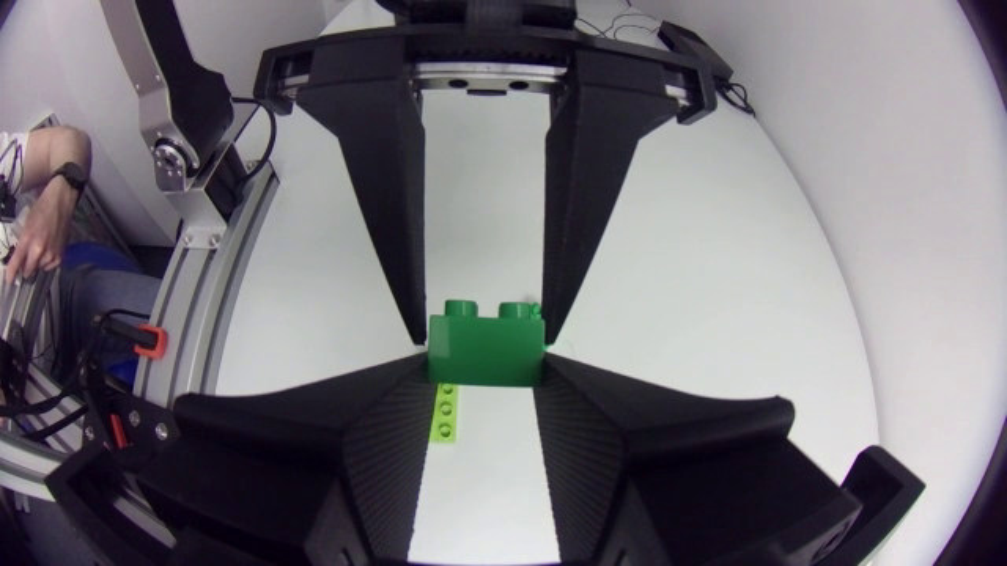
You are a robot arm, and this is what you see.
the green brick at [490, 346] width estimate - 1.9 cm
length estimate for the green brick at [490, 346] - 3.3 cm
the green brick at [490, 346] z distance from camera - 9.5 cm
